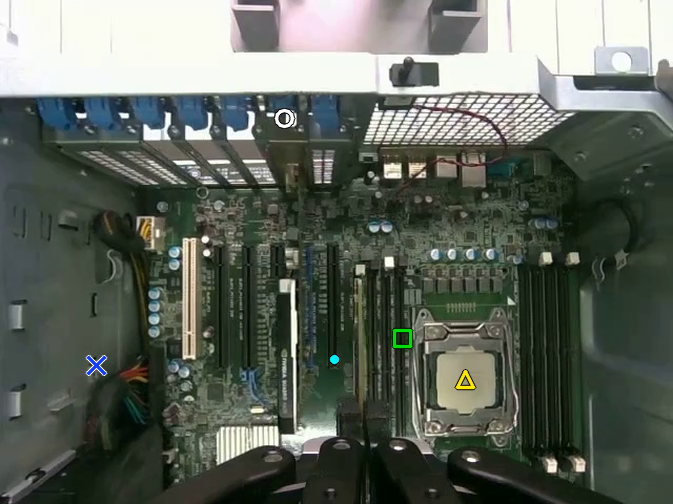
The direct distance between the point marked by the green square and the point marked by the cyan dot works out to 0.052 m.
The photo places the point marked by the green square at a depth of 0.307 m.
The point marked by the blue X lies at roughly 0.246 m from the camera.
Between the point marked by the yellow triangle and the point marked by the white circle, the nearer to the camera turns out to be the point marked by the white circle.
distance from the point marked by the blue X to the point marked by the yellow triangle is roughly 0.245 m
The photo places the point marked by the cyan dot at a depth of 0.303 m.
